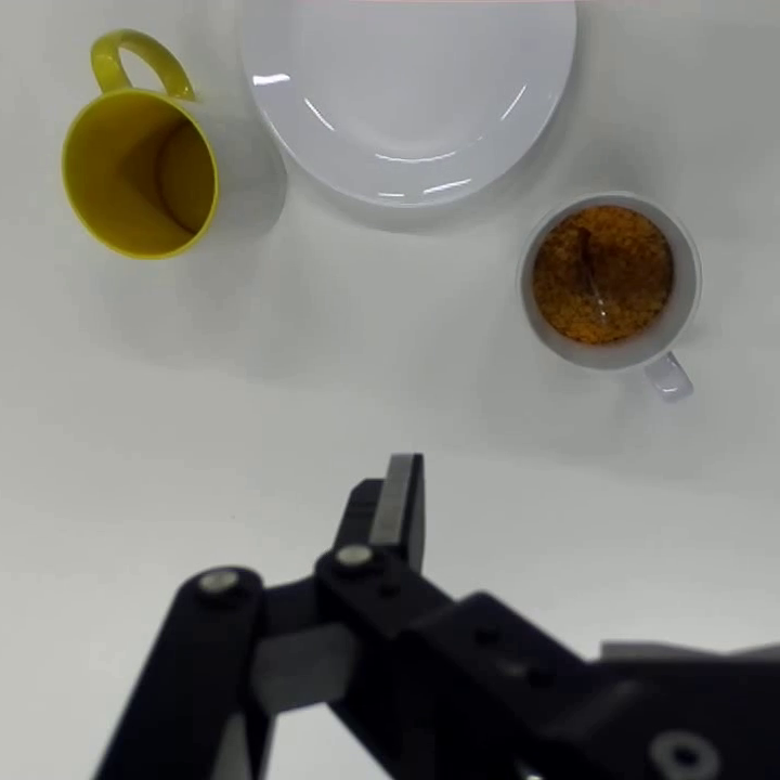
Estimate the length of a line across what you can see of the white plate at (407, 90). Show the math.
Physical span: about 17.8 cm
Edges: (257, 104), (557, 104)
Span in pixels = 557 - 257 = 300 px
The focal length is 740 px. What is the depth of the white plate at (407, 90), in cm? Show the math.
Depth = focal length * physical span / span in pixels = 740 * 17.8 / 300 = 43.9 cm
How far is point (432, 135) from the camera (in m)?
0.44
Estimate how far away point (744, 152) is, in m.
0.42
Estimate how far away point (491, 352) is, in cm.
46.8
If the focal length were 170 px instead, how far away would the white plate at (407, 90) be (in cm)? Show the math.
Depth = focal length * physical span / span in pixels = 170 * 17.8 / 300 = 10.1 cm
